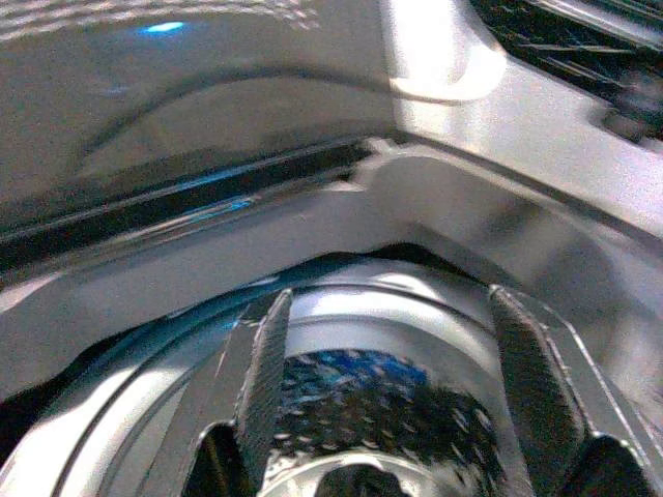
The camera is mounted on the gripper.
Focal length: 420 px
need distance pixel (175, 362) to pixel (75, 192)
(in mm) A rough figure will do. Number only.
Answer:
180
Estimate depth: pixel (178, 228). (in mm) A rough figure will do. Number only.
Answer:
342
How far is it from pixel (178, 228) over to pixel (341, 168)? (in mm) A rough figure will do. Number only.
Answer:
156
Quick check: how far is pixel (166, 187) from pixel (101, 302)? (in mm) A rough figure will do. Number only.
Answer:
112
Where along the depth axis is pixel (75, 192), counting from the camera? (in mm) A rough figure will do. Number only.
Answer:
306
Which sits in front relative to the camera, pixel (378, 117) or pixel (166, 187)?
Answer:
pixel (166, 187)
